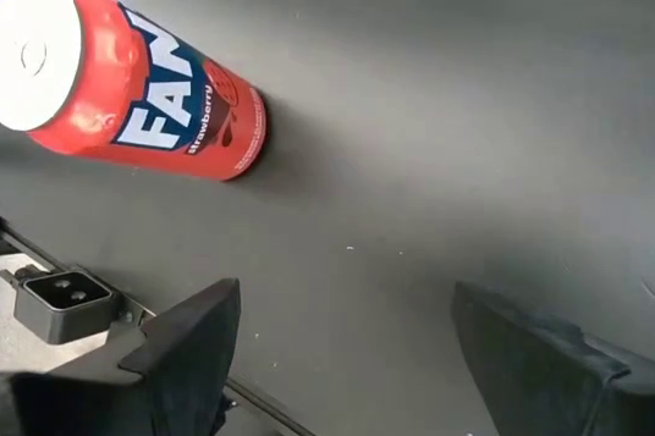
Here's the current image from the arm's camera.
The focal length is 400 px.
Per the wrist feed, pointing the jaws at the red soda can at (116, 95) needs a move up.
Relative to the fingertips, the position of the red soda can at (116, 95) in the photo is higher.
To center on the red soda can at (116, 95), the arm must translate left.
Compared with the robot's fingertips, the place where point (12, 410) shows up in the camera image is lower.
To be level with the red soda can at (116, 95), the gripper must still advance 5.6 centimetres.
